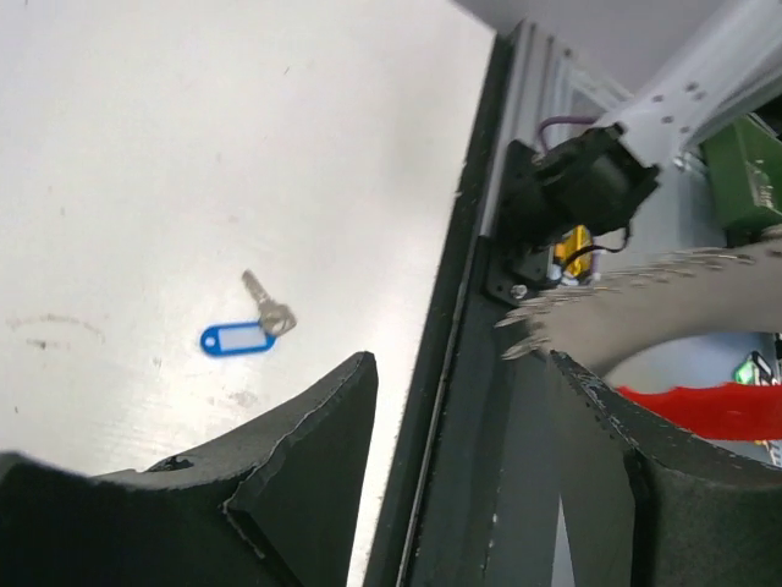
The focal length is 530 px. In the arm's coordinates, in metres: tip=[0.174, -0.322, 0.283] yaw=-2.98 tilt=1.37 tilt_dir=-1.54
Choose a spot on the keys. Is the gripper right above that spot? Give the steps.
Keys: at (247, 332)
Spot straight below the gripper: (263, 471)
Error right in the picture ≈ -0.028 m
Error up in the picture ≈ 0.091 m
Picture right, in the arm's axes = (cos(yaw), sin(yaw)) = (cos(-2.98), sin(-2.98)) = (-0.987, -0.161)
Picture up, in the arm's axes = (-sin(yaw), cos(yaw)) = (0.161, -0.987)
Move = error right * picture right + error up * picture up = -0.028 * (-0.987, -0.161) + 0.091 * (0.161, -0.987) = (0.042, -0.085) m
Goal = tip + move = (0.174, -0.322) + (0.042, -0.085) = (0.216, -0.407) m
Length of the move = sqrt(0.042^2 + (-0.085)^2) = 0.095 m
Lined up (within 0.02 m)? 0.095 >= 0.02, so no
